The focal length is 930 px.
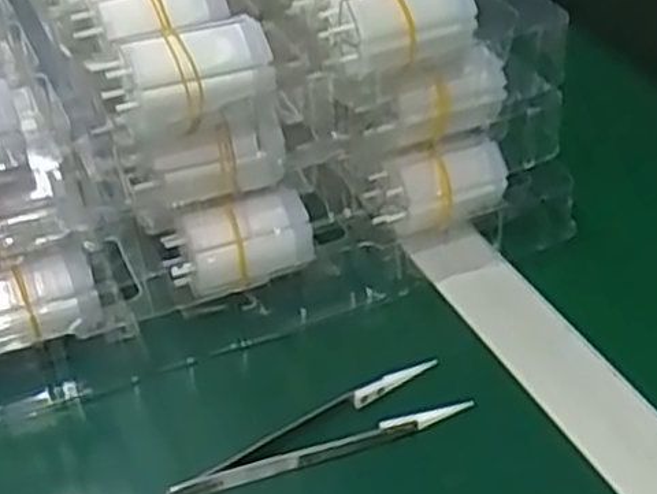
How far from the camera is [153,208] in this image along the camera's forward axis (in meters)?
0.413

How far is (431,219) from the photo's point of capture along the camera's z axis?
450 millimetres

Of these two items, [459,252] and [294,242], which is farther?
[459,252]

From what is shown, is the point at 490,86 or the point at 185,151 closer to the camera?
the point at 185,151

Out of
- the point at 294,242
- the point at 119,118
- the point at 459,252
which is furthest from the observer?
the point at 459,252

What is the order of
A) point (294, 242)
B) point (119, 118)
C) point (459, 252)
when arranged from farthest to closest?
point (459, 252)
point (294, 242)
point (119, 118)

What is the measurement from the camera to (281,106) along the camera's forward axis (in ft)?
1.234

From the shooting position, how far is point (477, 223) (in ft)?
1.497

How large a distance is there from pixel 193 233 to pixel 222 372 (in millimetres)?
63

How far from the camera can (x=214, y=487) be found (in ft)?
1.123

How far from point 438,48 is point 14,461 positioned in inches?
10.13

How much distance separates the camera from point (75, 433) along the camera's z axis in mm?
395

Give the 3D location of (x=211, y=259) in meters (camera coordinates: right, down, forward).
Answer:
(-0.052, 0.006, 0.409)

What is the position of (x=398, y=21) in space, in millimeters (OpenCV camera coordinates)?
(29, -93, 396)

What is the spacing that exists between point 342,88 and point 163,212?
0.096 metres

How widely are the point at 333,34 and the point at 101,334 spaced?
15.9 cm

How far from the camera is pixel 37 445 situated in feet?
1.322

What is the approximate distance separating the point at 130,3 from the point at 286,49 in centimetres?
9.0

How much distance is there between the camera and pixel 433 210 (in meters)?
0.445

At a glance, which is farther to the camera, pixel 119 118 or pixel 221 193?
pixel 221 193

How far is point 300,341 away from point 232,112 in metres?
0.105

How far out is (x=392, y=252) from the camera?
44.3cm

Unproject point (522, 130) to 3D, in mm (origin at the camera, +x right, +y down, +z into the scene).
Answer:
(87, -52, 431)
